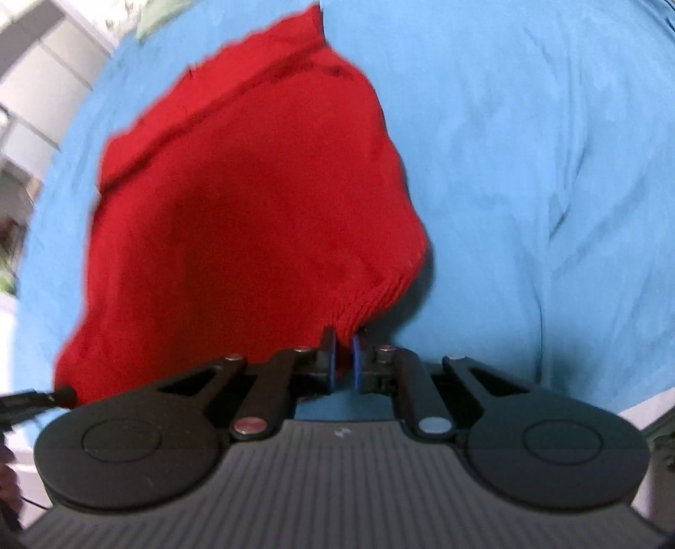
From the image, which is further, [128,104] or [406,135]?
[128,104]

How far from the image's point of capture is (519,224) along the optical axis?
178 millimetres

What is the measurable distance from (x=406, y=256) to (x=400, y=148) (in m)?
0.094

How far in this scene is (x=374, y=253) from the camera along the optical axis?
0.188 metres

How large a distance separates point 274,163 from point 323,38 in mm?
204

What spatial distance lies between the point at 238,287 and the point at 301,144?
13.5 cm

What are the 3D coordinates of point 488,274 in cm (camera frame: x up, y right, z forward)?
(-0.6, 9.0, 17.8)

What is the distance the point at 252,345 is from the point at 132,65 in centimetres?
114.0

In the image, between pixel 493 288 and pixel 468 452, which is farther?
pixel 493 288

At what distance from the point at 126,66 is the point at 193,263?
1118mm

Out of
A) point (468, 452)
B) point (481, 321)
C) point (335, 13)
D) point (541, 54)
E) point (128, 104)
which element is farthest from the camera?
point (128, 104)

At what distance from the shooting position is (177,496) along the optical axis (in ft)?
0.114

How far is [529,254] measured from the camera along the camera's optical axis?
0.561 ft

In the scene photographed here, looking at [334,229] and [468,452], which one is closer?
[468,452]

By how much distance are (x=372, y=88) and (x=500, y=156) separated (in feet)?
0.453

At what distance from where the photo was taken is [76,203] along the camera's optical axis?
0.486 metres

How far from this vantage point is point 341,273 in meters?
0.193

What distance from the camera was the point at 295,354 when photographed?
9.4 cm

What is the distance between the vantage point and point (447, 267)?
7.43 inches

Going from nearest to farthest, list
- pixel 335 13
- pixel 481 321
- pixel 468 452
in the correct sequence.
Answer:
pixel 468 452 → pixel 481 321 → pixel 335 13

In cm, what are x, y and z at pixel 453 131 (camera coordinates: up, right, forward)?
(10.1, 8.6, 21.4)

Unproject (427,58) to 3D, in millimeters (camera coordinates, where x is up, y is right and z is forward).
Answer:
(200, 84, 249)

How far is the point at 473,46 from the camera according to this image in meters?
0.236
